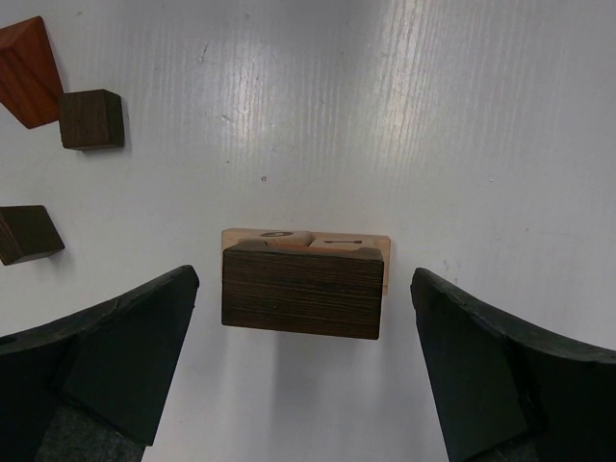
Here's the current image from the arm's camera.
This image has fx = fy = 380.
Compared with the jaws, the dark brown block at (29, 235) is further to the left in the image.
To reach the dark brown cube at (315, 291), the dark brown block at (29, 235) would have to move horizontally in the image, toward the right.
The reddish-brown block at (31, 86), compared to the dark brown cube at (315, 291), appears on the left side in the image.
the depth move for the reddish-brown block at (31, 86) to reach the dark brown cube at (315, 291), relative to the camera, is closer
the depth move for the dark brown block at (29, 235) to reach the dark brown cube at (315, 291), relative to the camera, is closer
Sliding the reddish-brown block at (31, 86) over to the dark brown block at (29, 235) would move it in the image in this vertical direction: down.
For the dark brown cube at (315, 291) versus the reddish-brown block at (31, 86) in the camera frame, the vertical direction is down.
